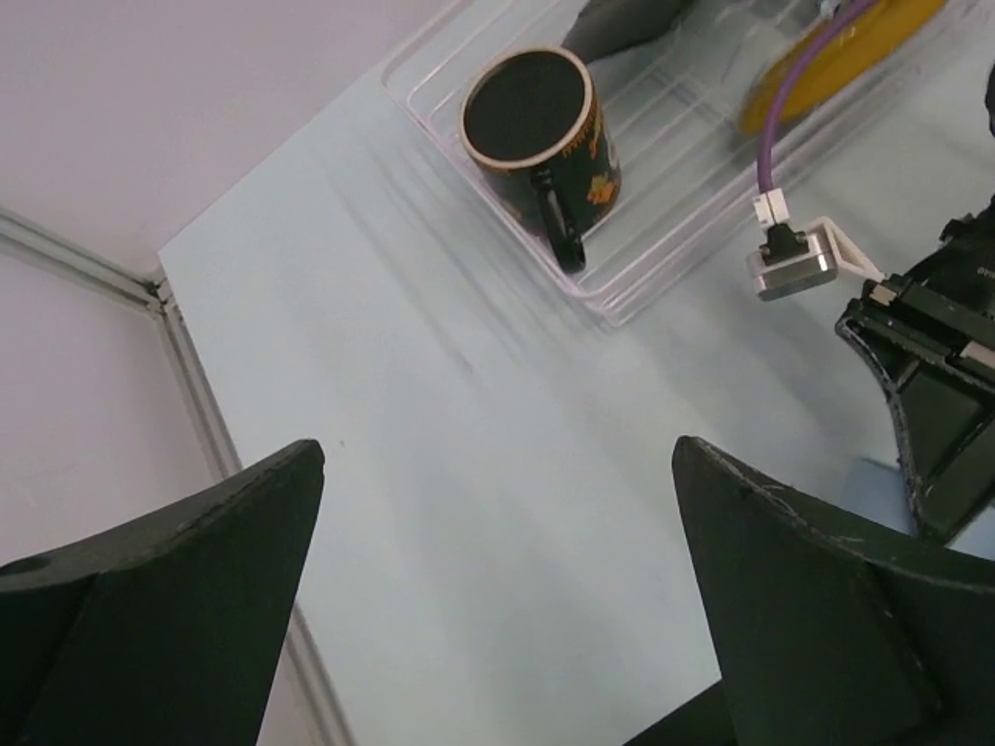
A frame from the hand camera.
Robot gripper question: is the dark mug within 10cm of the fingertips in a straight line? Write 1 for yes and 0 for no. 0
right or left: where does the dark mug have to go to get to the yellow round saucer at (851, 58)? right
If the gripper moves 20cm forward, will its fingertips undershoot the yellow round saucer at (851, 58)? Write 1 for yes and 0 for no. 1
